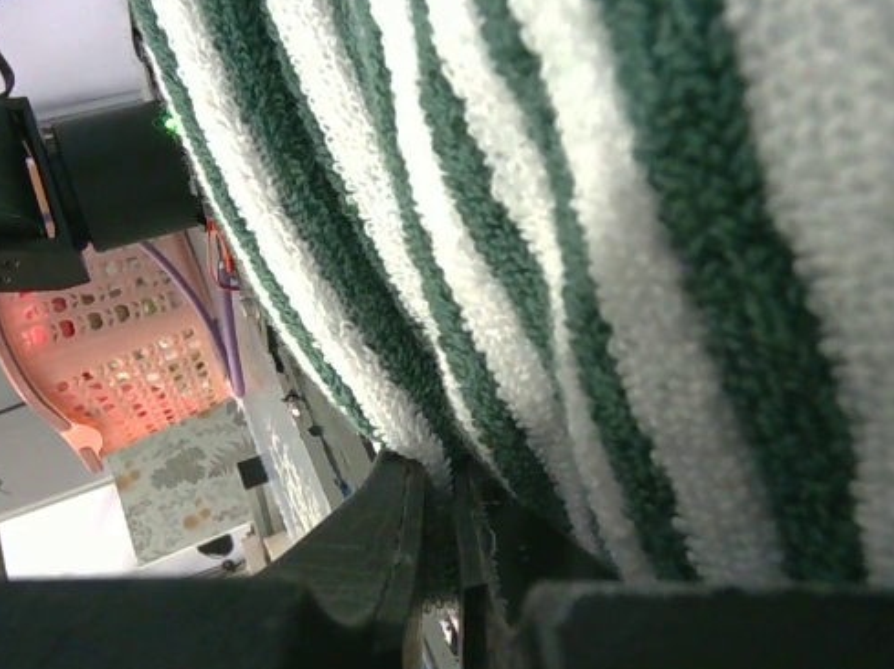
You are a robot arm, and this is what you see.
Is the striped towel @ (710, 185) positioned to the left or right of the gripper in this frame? Right.
